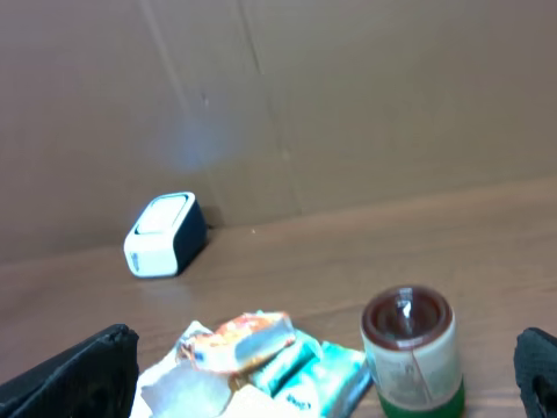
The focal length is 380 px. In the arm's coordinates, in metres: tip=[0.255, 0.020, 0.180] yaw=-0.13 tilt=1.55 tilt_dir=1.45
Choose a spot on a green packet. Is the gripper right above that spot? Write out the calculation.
Green packet: pixel (324, 389)
Where the gripper would land: below the image
Error right in the image ~ -0.048 m
Error up in the image ~ 0.127 m
Image right, in the arm's axes = (cos(yaw), sin(yaw)) = (cos(-0.13), sin(-0.13)) = (0.992, -0.130)
Image up, in the arm's axes = (-sin(yaw), cos(yaw)) = (0.130, 0.992)
Move = error right * image right + error up * image up = -0.048 * (0.992, -0.130) + 0.127 * (0.130, 0.992) = (-0.031, 0.132) m
Target = tip + move = (0.255, 0.020) + (-0.031, 0.132) = (0.224, 0.152) m
Length of the move = sqrt((-0.031)**2 + 0.132**2) = 0.136 m
Lined up (within 0.02 m)? 0.136 >= 0.02, so no
